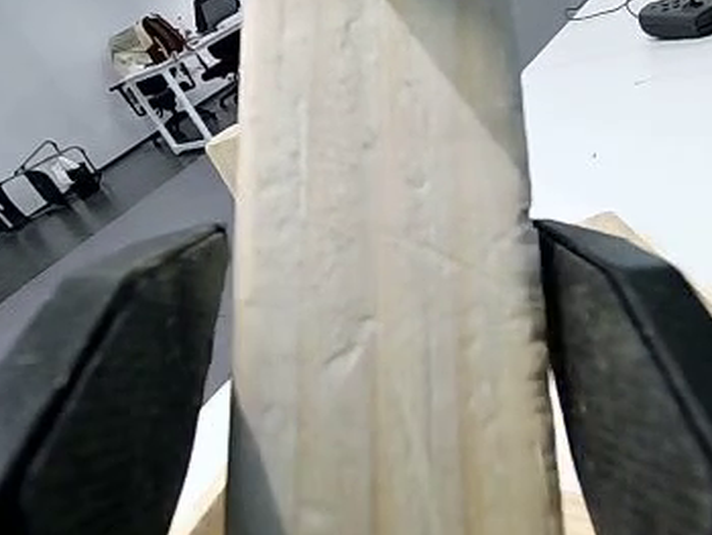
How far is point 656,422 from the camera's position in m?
0.06

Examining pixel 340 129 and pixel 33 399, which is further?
pixel 340 129

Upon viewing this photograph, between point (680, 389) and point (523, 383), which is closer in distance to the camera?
point (680, 389)

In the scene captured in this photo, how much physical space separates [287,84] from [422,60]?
0.02m

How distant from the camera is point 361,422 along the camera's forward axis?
0.08 metres

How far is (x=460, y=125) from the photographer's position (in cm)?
8.5

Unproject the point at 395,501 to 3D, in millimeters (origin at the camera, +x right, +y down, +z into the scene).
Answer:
(5, 28, 76)

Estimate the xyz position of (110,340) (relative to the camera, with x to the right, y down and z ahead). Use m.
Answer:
(-0.025, 0.007, 0.066)

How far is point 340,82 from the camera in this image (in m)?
0.09

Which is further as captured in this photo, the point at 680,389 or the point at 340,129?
the point at 340,129

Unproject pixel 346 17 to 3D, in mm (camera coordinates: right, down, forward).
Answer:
(-1, -37, 89)

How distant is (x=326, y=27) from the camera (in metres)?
0.09

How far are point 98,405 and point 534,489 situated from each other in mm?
50

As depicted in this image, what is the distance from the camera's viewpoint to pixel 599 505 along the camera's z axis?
2.96 inches

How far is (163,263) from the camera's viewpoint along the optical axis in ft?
0.26

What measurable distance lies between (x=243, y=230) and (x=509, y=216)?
3.6 cm

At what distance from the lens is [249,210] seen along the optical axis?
0.09 m

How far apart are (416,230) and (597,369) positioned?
29 millimetres

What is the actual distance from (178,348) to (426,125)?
44 mm

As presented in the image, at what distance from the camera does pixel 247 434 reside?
7.9 cm

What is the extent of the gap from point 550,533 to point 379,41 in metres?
0.07
